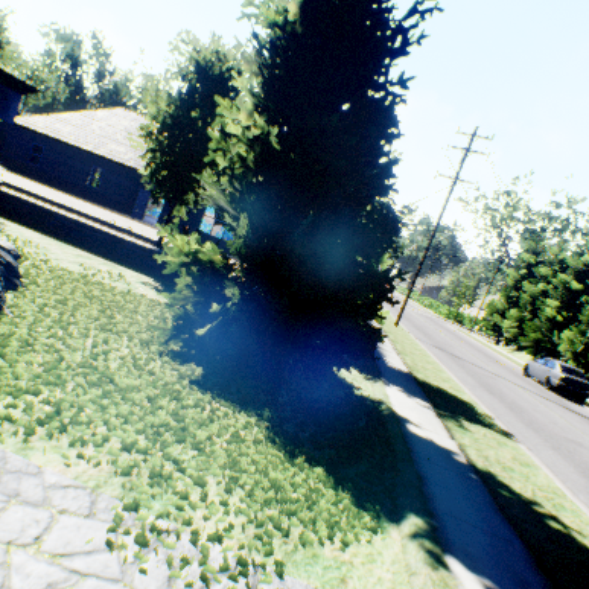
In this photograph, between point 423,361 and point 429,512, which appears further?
point 423,361

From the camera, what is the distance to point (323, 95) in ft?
31.1

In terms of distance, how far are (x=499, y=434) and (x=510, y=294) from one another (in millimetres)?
43857

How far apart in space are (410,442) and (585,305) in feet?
111

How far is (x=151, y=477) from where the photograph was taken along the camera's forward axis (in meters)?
4.53

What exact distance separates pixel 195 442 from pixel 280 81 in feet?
23.2

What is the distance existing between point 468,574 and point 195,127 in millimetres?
14127

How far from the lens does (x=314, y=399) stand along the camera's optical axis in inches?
346

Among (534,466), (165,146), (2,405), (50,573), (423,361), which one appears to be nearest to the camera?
(50,573)

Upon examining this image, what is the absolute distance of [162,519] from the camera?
4052mm

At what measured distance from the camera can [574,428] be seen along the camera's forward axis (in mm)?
17211

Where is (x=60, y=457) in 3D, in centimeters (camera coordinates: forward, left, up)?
(433, 210, -145)

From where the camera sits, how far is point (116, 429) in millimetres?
5114

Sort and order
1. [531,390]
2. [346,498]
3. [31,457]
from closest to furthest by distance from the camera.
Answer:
1. [31,457]
2. [346,498]
3. [531,390]

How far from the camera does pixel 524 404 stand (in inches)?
723

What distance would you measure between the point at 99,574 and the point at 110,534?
0.40 meters

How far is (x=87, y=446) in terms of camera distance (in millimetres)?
4620

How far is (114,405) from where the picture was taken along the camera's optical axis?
5.56 m

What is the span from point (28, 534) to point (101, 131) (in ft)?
128

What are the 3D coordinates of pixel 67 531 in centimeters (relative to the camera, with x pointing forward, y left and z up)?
(351, 164, -171)

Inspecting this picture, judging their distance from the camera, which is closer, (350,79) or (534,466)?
(350,79)

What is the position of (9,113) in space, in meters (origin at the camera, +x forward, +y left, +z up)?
(3.98, 2.39, 1.52)

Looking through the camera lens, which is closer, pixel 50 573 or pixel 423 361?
pixel 50 573
